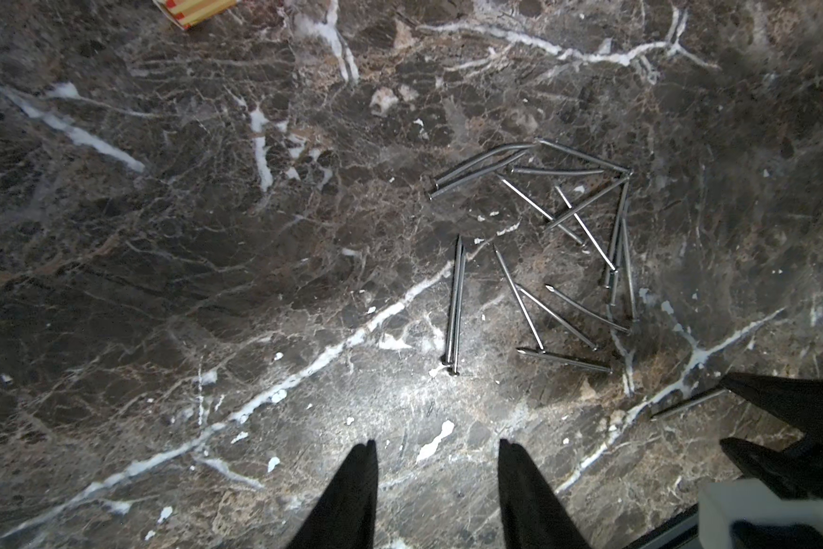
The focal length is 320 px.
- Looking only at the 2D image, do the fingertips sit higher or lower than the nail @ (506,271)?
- lower
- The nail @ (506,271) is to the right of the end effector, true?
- yes
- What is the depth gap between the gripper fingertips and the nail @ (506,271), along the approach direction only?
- about 0.122 m
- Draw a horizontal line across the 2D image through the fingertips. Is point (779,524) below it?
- yes
